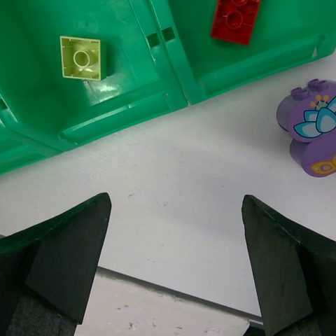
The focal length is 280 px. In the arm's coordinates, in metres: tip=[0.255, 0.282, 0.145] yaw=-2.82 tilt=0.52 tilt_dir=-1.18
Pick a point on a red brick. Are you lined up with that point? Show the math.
Red brick: at (236, 20)
Where the gripper would land: (186, 138)
Gap right in the picture: about 0.041 m
Gap up in the picture: about 0.102 m
Picture right, in the arm's axes = (cos(yaw), sin(yaw)) = (cos(-2.82), sin(-2.82)) = (-0.949, -0.316)
Picture up, in the arm's axes = (-sin(yaw), cos(yaw)) = (0.316, -0.949)
Move = gap right * picture right + gap up * picture up = 0.041 * (-0.949, -0.316) + 0.102 * (0.316, -0.949) = (-0.007, -0.110) m
Target = tip + move = (0.255, 0.282) + (-0.007, -0.110) = (0.248, 0.172) m
Length of the move = sqrt((-0.007)^2 + (-0.110)^2) = 0.110 m
Lined up (within 0.02 m)? 0.110 >= 0.02, so no
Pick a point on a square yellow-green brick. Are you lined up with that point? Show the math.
Square yellow-green brick: at (82, 58)
Where the gripper would land: (186, 138)
Gap right in the picture: about -0.085 m
Gap up in the picture: about 0.075 m
Picture right, in the arm's axes = (cos(yaw), sin(yaw)) = (cos(-2.82), sin(-2.82)) = (-0.949, -0.316)
Picture up, in the arm's axes = (-sin(yaw), cos(yaw)) = (0.316, -0.949)
Move = gap right * picture right + gap up * picture up = -0.085 * (-0.949, -0.316) + 0.075 * (0.316, -0.949) = (0.104, -0.044) m
Target = tip + move = (0.255, 0.282) + (0.104, -0.044) = (0.359, 0.238) m
Length of the move = sqrt(0.104^2 + (-0.044)^2) = 0.113 m
Lined up (within 0.02 m)? 0.113 >= 0.02, so no
